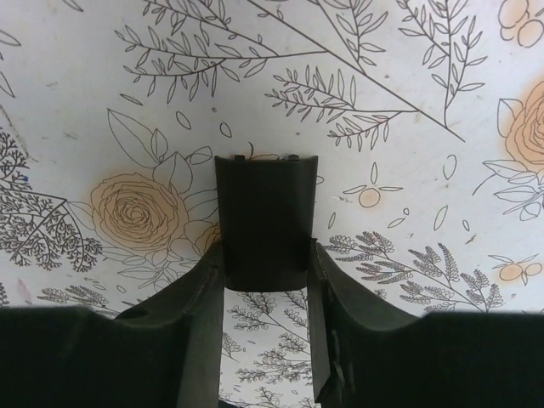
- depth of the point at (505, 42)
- Approx. 11.0 cm
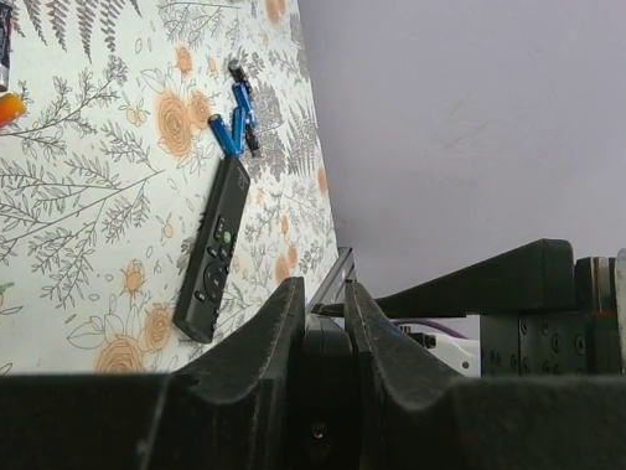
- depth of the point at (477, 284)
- Approx. 17.6 cm
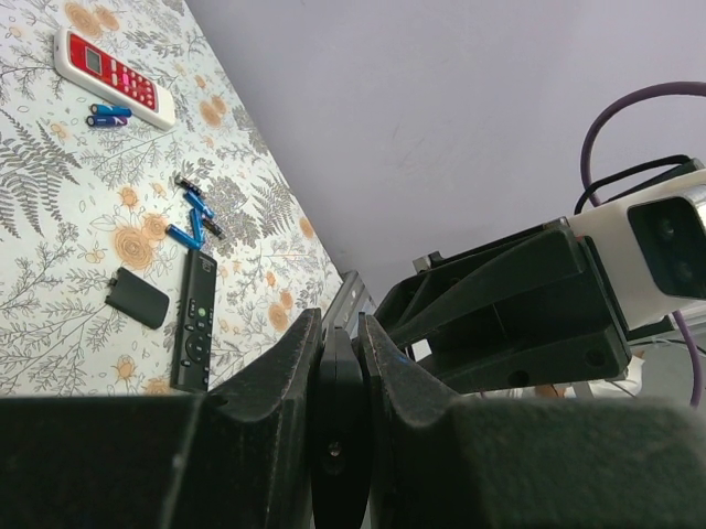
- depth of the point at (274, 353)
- Approx. 10.2 cm
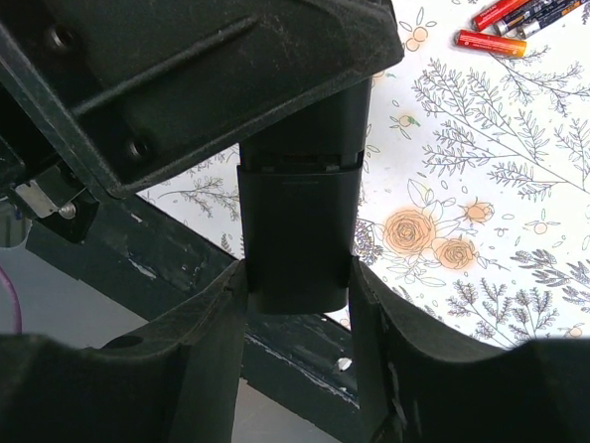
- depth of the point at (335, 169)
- Approx. 12.1 cm
